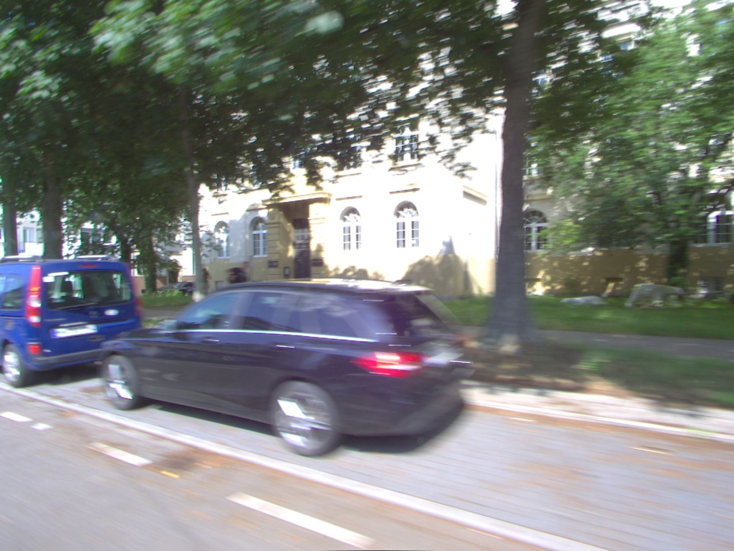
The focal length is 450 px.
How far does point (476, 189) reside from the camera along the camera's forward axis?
77.9 feet

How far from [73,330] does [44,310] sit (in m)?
0.49

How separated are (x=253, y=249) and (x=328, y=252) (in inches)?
250

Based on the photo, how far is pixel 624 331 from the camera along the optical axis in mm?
9553

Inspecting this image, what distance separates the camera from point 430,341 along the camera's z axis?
3.80 metres

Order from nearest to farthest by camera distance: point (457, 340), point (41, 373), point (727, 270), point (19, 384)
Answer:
point (457, 340), point (19, 384), point (41, 373), point (727, 270)

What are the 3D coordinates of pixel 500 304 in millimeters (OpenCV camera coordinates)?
(2080, 429, 6941)

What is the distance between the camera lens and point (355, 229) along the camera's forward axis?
23.8 meters

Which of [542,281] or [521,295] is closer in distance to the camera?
[521,295]

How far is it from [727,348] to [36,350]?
10.9 m

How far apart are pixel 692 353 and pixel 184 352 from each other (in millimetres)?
7748

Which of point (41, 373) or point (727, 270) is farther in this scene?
point (727, 270)

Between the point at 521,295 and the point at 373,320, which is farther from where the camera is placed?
the point at 521,295

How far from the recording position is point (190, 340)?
4635mm

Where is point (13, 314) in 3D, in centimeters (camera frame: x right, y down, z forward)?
(-510, 54, 662)

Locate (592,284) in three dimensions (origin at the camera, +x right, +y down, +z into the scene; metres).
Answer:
(11.64, 0.47, 23.01)

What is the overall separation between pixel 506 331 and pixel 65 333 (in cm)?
654

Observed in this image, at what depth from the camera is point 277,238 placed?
25749 millimetres

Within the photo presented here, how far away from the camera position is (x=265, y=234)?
27.9m

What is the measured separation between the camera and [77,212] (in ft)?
74.1

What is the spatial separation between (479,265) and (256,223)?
45.0 ft

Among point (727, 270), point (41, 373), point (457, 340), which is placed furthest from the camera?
point (727, 270)

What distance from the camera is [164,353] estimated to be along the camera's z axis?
4.92 m
